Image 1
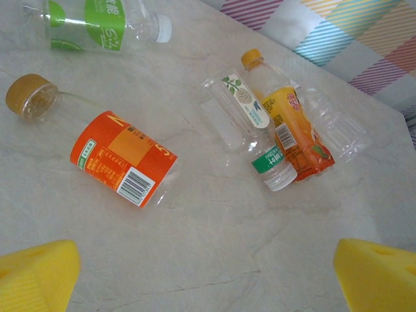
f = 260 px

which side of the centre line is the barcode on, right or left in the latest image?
left
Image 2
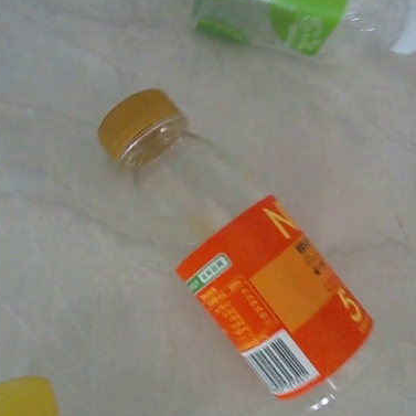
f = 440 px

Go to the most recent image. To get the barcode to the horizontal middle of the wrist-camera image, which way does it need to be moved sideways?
left
